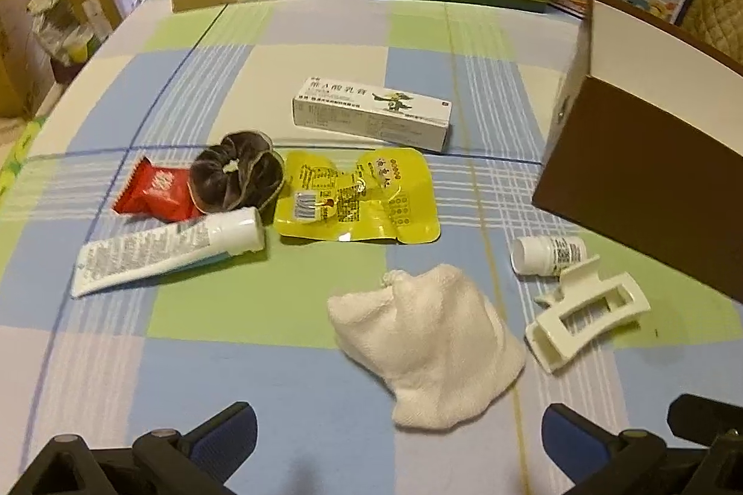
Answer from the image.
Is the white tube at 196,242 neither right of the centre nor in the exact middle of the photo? yes
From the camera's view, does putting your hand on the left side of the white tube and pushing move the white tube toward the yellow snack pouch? yes
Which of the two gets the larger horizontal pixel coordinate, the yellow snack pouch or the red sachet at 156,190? the yellow snack pouch
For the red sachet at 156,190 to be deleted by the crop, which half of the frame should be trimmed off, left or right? left
